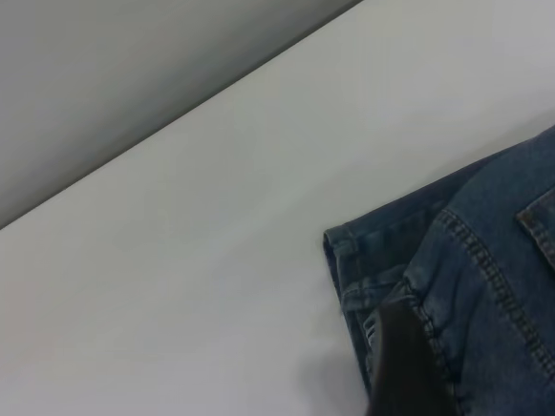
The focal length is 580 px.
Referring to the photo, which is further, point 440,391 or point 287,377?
point 287,377

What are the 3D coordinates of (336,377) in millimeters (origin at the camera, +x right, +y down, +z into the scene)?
(40, 113, 390)

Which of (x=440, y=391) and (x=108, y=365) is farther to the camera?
(x=108, y=365)

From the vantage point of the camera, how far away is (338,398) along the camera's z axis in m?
0.39

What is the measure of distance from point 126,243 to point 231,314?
113 mm

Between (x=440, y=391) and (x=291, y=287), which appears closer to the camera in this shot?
(x=440, y=391)

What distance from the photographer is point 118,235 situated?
18.79 inches

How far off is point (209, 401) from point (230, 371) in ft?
0.08

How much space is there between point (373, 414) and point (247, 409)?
330 millimetres

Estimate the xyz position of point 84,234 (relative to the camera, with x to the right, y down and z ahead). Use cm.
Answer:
(-15.7, 2.1, 48.1)

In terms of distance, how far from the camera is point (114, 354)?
434 mm

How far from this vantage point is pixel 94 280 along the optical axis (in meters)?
0.46

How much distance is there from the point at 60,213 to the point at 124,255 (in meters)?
0.07

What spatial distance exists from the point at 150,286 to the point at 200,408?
0.328ft

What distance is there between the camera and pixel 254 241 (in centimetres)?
43.1

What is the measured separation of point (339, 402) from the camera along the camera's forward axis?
383mm

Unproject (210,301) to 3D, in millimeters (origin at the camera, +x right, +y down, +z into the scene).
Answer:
(-49, 68, 428)

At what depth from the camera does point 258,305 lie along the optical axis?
0.42 meters

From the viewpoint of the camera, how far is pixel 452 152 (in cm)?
40.8

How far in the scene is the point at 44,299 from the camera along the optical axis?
45.9cm

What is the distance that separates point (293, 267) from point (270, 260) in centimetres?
1.8
